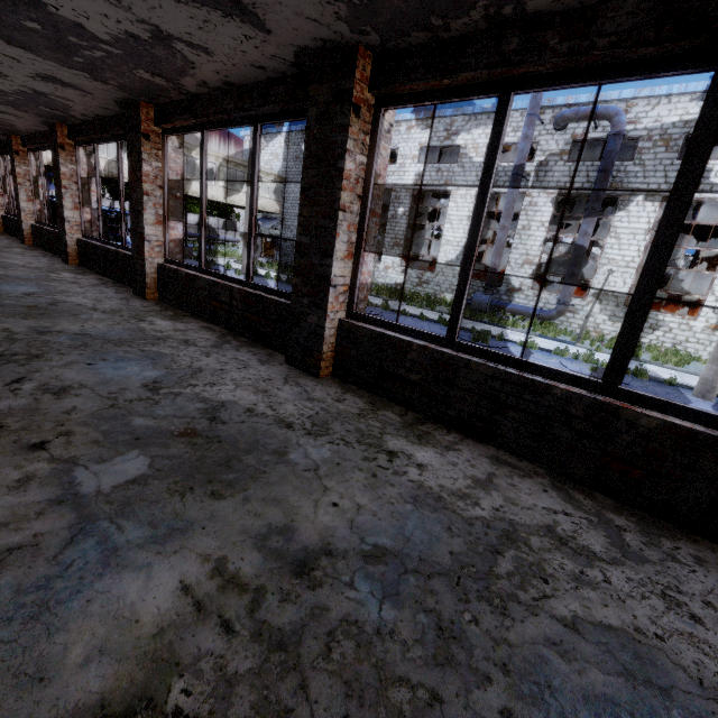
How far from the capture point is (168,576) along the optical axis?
1.59 meters

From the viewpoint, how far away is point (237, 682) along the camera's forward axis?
1253 millimetres

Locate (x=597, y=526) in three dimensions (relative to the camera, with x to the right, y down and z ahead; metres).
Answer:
(1.55, 1.09, 2.34)

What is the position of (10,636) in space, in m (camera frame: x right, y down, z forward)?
(-1.25, 0.99, 1.29)

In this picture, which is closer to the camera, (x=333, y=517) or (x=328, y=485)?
(x=333, y=517)

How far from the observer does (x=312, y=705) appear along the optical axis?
1224 mm

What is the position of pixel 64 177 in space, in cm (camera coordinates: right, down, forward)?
(-708, -436, 863)

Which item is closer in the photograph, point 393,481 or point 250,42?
point 393,481

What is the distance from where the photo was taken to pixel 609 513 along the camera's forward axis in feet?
8.18

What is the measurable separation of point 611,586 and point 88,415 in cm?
356

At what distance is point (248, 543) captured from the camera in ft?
5.96

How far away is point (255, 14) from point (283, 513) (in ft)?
12.8

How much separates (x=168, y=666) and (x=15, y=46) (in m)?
6.78

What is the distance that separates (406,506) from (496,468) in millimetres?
981

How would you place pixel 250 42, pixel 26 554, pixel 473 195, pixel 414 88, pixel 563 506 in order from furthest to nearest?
1. pixel 473 195
2. pixel 250 42
3. pixel 414 88
4. pixel 563 506
5. pixel 26 554

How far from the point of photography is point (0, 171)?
543 inches

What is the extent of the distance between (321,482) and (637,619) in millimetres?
1761

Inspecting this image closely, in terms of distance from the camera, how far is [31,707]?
1.12 m

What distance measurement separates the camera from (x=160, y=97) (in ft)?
17.7

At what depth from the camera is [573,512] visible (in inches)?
96.3

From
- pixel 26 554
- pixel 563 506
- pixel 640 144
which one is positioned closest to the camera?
pixel 26 554

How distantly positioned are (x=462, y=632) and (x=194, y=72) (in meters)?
5.92

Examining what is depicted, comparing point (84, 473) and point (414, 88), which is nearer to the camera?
point (84, 473)
